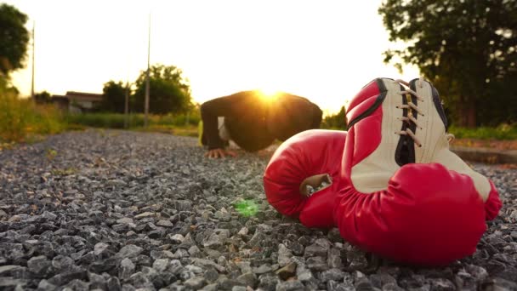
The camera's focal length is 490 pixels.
**So how far away from us is the white lace at (410, 110) in this picture?**
0.778 m

**Judging by the image, how wide do you think the pair of red boxing gloves is?**
0.359 m

**At what distance from the camera does the pair of red boxing gloves appear?**
0.753 m

